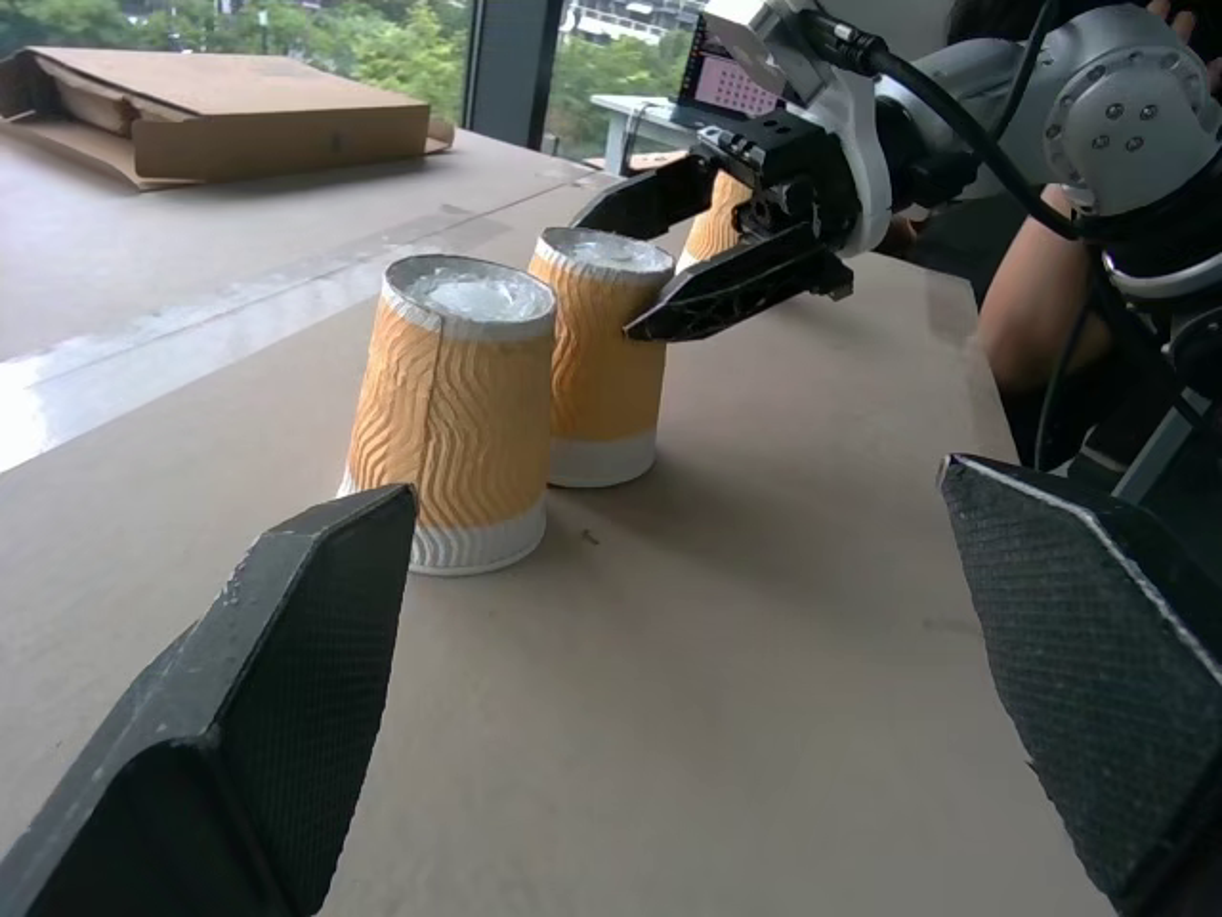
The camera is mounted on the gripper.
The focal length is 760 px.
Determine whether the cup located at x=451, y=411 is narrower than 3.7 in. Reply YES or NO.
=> YES.
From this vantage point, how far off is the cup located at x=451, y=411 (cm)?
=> ~20.8 cm.
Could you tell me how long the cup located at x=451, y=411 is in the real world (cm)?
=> ~9.7 cm.
